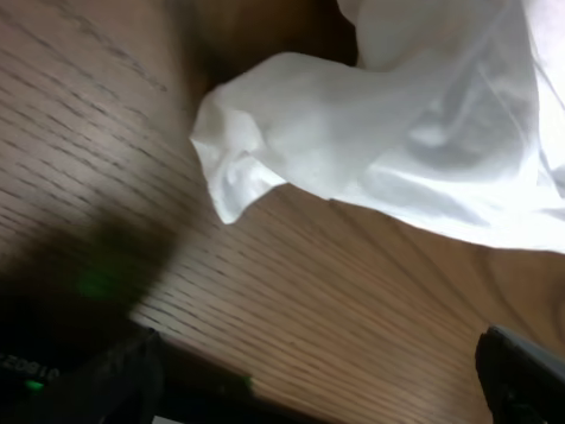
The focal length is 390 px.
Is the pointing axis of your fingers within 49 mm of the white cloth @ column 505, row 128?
no
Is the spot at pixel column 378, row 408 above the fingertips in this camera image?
no
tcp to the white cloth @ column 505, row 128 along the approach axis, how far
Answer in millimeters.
76 mm
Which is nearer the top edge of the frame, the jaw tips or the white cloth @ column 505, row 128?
the white cloth @ column 505, row 128
